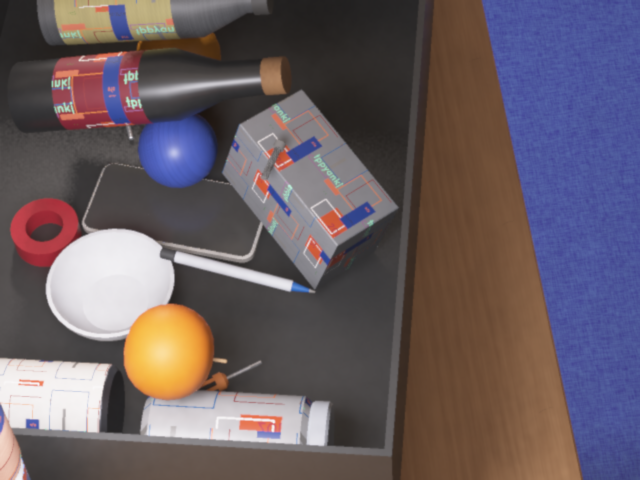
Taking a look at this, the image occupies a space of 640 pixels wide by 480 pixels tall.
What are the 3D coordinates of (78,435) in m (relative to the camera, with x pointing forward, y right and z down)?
(1.184, -0.164, 0.132)

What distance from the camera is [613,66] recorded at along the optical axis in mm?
2447

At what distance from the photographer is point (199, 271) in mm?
1453

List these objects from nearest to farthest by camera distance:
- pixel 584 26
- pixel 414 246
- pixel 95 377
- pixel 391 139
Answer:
1. pixel 95 377
2. pixel 414 246
3. pixel 391 139
4. pixel 584 26

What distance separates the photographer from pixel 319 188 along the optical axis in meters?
1.38

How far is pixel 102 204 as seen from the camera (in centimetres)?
148.6

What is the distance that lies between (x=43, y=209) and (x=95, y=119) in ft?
0.32

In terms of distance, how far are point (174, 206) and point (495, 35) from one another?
110.6cm

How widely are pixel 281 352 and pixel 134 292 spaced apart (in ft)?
0.44

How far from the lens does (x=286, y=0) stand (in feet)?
5.30

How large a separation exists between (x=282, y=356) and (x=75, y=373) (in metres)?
0.17

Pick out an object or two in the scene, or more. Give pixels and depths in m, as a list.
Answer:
- phone [175, 213]: 1.477 m
- pen [232, 270]: 1.408 m

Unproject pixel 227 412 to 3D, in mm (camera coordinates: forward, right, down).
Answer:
(1294, -68, 128)

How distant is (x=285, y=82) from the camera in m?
1.41

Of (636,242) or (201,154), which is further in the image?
(636,242)

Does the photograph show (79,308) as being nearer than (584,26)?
Yes

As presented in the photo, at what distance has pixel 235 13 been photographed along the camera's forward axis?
145.2 centimetres

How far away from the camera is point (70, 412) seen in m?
1.31
